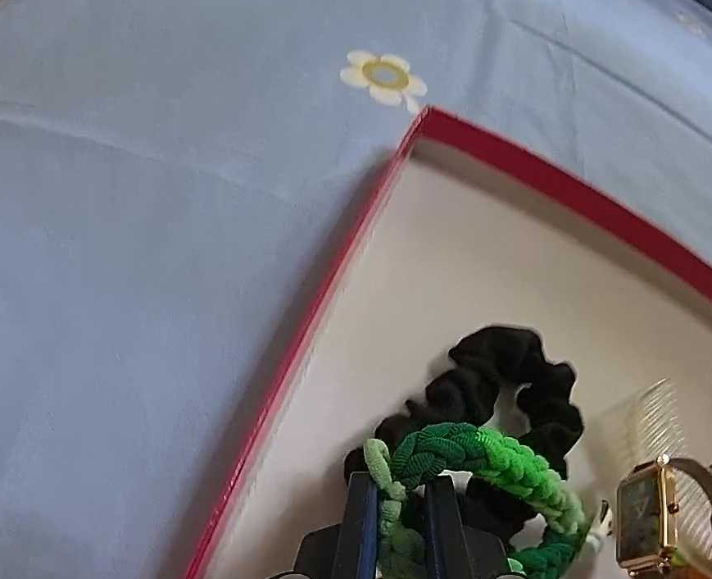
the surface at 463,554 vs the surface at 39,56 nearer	the surface at 463,554
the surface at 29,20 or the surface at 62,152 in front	the surface at 62,152
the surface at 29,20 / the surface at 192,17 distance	11 centimetres
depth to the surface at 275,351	16 centimetres
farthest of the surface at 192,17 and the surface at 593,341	the surface at 192,17
